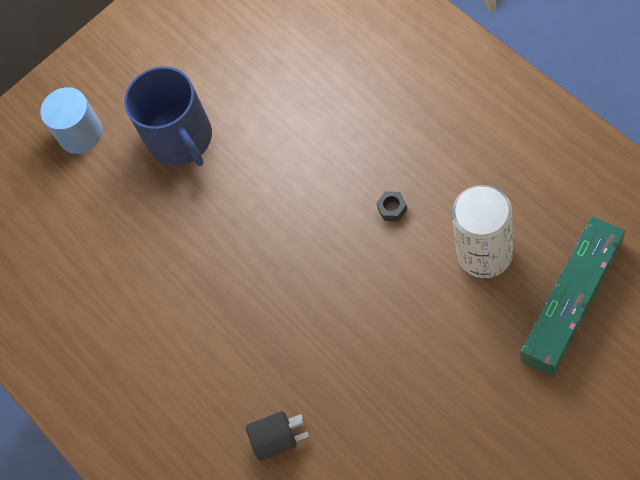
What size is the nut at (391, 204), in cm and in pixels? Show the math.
True size ≈ 3.9 cm
Edges: (385, 192), (399, 220)
Size in the image = √((399 − 385)² + (220 − 192)²) = 31 px
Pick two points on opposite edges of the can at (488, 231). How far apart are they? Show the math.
True size ≈ 6.4 cm
Edges: (454, 231), (512, 231)
Size in the image = 512 − 454 = 58 px
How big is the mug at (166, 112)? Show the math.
True size ≈ 12.9 cm
Edges: (146, 70), (189, 162)
Size in the image = √((189 − 146)² + (162 − 70)²) = 102 px
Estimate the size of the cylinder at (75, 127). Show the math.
True size ≈ 8.7 cm
Edges: (52, 92), (90, 148)
Size in the image = √((90 − 52)² + (148 − 92)²) = 68 px
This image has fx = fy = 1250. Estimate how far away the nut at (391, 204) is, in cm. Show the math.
Distance from the camera = focal length × true size ÷ size in the image = 1250 × 3.9 ÷ 31 = 157.3 cm
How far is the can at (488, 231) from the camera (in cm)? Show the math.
Distance from the camera = focal length × true size ÷ size in the image = 1250 × 6.4 ÷ 58 = 137.9 cm
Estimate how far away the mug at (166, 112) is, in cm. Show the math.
Distance from the camera = focal length × true size ÷ size in the image = 1250 × 12.9 ÷ 102 = 158.1 cm
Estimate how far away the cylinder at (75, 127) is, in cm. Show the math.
Distance from the camera = focal length × true size ÷ size in the image = 1250 × 8.7 ÷ 68 = 159.9 cm
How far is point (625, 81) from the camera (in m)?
2.464
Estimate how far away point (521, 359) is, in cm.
141.3
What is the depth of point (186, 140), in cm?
150.8
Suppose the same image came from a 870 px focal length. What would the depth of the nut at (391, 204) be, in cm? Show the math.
Distance from the camera = focal length × true size ÷ size in the image = 870 × 3.9 ÷ 31 = 109.5 cm
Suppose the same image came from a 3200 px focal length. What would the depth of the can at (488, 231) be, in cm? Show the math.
Distance from the camera = focal length × true size ÷ size in the image = 3200 × 6.4 ÷ 58 = 353.1 cm
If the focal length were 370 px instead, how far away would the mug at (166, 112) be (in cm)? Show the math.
Distance from the camera = focal length × true size ÷ size in the image = 370 × 12.9 ÷ 102 = 46.8 cm
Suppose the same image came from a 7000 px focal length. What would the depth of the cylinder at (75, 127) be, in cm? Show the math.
Distance from the camera = focal length × true size ÷ size in the image = 7000 × 8.7 ÷ 68 = 895.6 cm
